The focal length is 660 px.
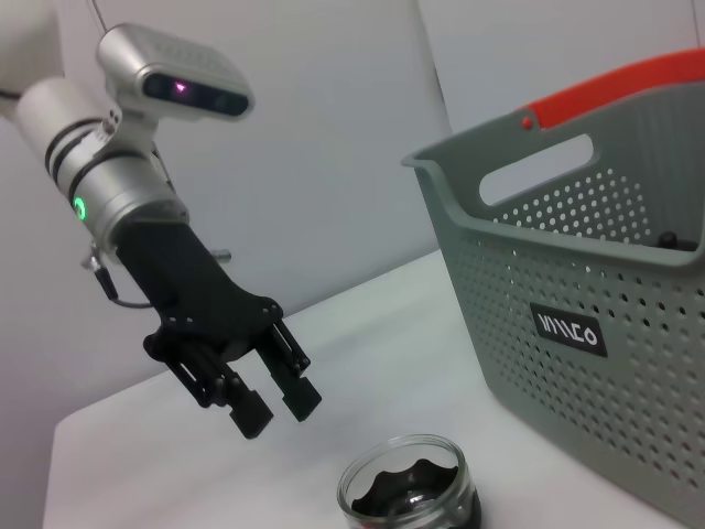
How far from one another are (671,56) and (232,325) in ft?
1.292

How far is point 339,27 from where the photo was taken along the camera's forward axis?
0.826 meters

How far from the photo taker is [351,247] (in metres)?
0.894

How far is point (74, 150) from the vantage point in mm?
443

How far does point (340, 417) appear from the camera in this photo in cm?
57.1

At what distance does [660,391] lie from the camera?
307mm

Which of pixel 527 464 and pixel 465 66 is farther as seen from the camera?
pixel 465 66

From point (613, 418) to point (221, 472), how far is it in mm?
330

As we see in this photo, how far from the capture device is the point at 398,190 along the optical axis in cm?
89.8

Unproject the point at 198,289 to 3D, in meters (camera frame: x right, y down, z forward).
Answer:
(-0.101, 0.014, 0.423)

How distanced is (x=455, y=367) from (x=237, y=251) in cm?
37.0

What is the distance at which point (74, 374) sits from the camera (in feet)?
2.668

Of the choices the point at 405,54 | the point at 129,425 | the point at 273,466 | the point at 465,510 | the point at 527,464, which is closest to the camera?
the point at 465,510

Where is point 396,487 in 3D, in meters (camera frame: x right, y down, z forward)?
(0.022, 0.135, 0.411)

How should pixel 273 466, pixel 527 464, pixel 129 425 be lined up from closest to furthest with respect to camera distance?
1. pixel 527 464
2. pixel 273 466
3. pixel 129 425

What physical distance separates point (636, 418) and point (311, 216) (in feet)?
1.930

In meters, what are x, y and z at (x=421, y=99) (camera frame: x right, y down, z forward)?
(0.082, -0.221, 0.882)

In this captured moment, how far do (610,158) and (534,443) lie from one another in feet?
0.821

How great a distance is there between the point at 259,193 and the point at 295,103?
4.76 inches

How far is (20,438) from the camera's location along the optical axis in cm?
80.6

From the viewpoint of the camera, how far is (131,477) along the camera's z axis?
596 mm

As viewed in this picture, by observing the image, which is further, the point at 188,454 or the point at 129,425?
the point at 129,425

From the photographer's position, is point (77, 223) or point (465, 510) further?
point (77, 223)
